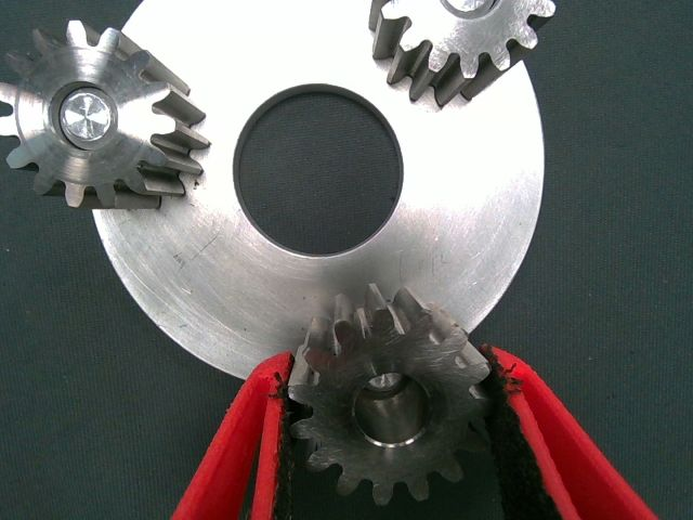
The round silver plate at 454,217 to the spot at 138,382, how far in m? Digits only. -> 0.113
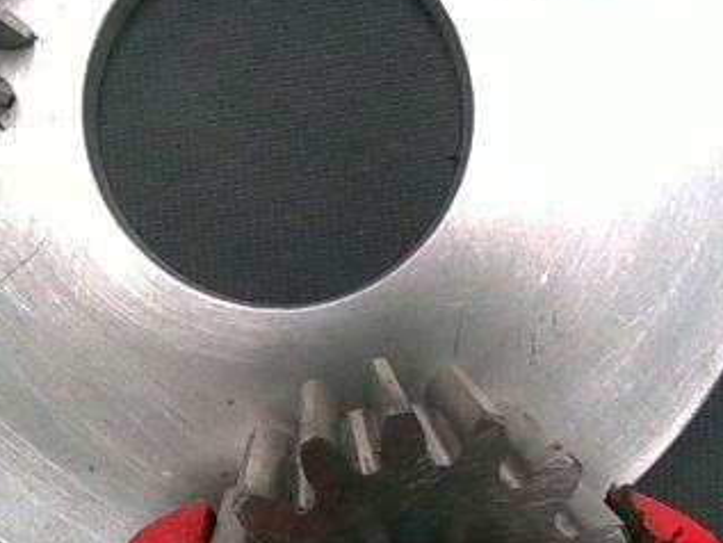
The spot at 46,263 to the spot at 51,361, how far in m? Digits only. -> 0.013
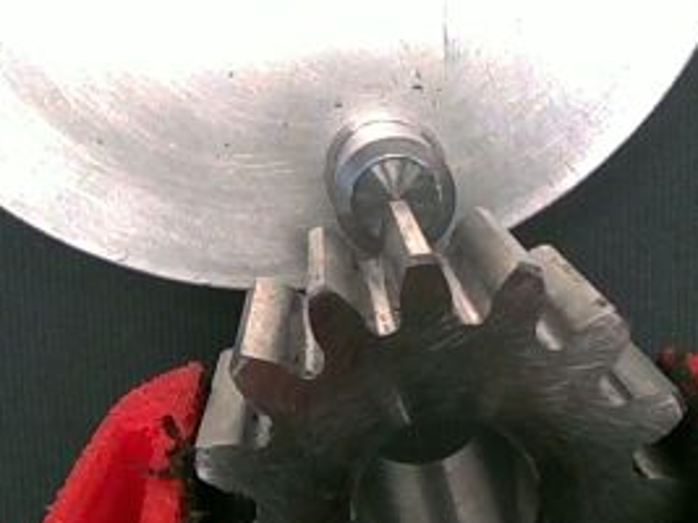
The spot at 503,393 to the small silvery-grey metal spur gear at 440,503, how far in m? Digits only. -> 0.016
